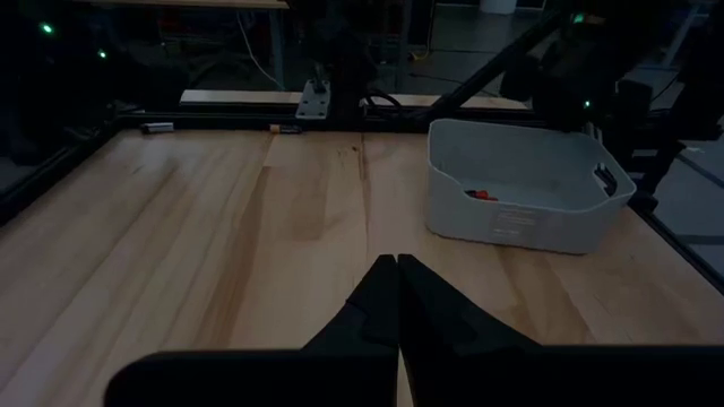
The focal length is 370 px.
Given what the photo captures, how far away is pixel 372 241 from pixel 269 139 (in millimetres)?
282

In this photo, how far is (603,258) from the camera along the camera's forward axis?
37.9cm

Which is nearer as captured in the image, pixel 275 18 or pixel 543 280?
pixel 543 280

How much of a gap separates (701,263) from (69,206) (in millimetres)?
694

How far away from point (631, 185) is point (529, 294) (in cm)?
14.5

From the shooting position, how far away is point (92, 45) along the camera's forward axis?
400mm

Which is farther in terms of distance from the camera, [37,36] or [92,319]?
[37,36]

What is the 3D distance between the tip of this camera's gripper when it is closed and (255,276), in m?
0.26

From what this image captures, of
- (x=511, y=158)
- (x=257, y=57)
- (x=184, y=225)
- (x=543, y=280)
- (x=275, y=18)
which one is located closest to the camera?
(x=543, y=280)

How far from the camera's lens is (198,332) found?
0.29 m

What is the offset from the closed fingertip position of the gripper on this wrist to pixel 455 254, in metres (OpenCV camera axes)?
(0.083, 0.030, 0.267)

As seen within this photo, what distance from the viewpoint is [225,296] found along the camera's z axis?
1.056 ft

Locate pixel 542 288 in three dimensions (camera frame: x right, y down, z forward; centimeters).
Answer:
(16.7, 7.7, 34.3)

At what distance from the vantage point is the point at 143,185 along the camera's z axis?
45.6 cm

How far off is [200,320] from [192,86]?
3192mm

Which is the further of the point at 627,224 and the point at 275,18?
the point at 275,18

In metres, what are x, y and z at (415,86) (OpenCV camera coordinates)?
(0.444, -1.043, 3.169)

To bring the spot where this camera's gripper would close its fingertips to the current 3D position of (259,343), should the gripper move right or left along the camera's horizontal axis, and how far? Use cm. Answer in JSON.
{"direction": "left", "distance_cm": 9.2}

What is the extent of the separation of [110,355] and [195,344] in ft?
0.20

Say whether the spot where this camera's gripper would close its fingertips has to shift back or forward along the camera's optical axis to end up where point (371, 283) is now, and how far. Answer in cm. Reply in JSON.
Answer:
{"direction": "back", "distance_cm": 2.6}

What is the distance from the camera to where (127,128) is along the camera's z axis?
0.59 meters

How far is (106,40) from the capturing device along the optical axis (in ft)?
1.36

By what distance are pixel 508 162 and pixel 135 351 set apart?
449 mm

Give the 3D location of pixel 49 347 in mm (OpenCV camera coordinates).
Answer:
(-240, 107, 276)

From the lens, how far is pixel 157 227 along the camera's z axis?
0.39 m

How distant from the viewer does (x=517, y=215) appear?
0.38 meters

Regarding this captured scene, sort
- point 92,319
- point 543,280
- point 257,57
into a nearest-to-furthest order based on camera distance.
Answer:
point 92,319 → point 543,280 → point 257,57
